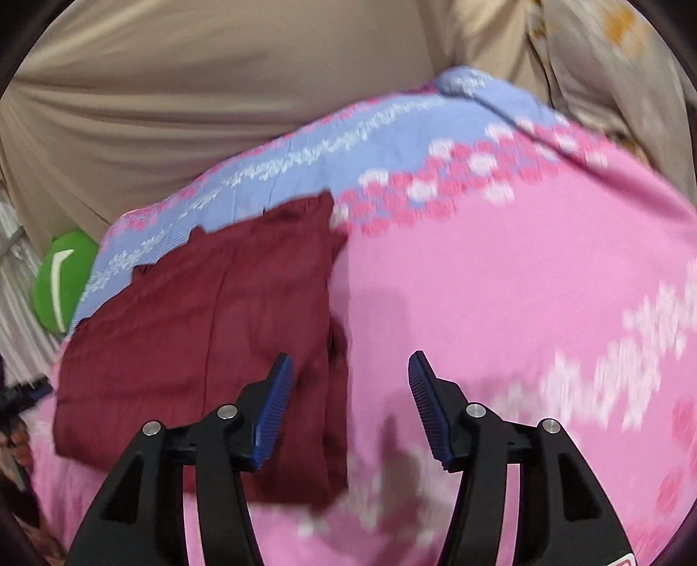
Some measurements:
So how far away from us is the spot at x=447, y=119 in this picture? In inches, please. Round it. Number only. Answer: 13
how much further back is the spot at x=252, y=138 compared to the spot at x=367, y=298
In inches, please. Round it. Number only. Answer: 11
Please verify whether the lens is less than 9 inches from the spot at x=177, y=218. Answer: no
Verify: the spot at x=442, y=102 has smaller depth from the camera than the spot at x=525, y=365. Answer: no
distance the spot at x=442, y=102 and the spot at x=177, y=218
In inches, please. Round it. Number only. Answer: 22
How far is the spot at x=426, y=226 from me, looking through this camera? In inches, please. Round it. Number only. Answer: 10
